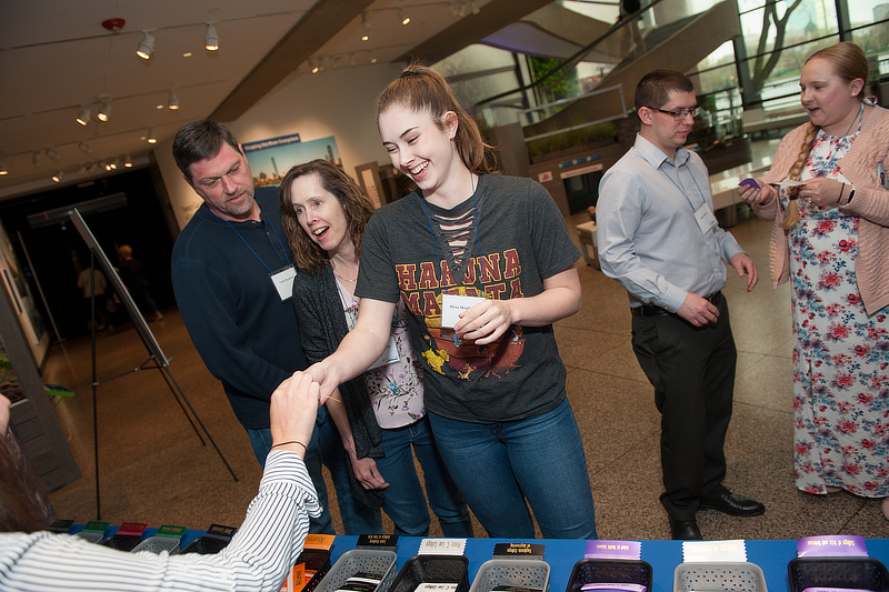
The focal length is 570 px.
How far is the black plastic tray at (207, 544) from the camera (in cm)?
149.9
